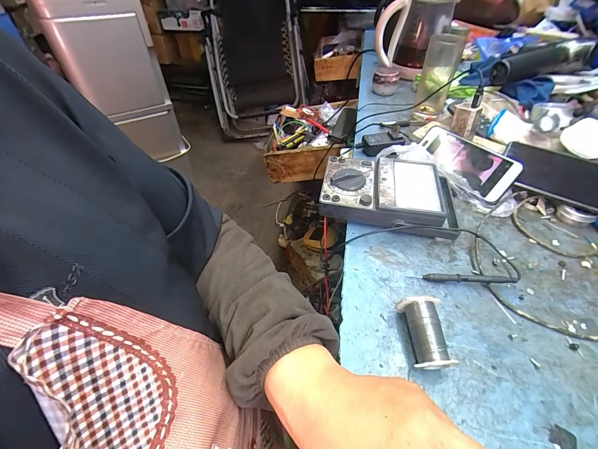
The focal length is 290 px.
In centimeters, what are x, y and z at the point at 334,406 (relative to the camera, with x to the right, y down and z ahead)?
(2.5, 12.8, 20.4)

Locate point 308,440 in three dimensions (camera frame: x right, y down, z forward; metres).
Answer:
(0.007, 0.147, 0.200)

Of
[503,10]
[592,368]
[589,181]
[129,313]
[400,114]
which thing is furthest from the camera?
[503,10]

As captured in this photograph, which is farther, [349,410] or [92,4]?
[92,4]

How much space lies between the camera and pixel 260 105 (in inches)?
86.09

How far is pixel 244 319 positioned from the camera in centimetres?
26.5

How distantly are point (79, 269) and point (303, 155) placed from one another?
2.159 feet

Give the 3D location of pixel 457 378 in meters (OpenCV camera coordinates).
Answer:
(0.149, 0.144, 0.266)

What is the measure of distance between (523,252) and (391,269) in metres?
0.181

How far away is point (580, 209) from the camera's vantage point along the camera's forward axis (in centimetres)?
38.4

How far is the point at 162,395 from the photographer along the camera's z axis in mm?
193

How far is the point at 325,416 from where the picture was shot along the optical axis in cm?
20.0

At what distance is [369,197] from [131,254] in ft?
0.915

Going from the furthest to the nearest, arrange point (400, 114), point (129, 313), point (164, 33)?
point (164, 33) > point (400, 114) > point (129, 313)

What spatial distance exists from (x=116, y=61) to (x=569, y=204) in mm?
1463

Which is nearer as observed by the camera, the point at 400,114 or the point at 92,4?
the point at 400,114

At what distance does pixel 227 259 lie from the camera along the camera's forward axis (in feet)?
1.017

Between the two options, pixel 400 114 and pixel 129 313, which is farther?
pixel 400 114

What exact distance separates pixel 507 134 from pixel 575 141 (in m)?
0.094

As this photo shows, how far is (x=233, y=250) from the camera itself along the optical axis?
1.050ft

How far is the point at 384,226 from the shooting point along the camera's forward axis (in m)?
0.386

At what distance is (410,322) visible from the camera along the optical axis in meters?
0.282

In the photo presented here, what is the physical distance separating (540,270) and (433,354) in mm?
211
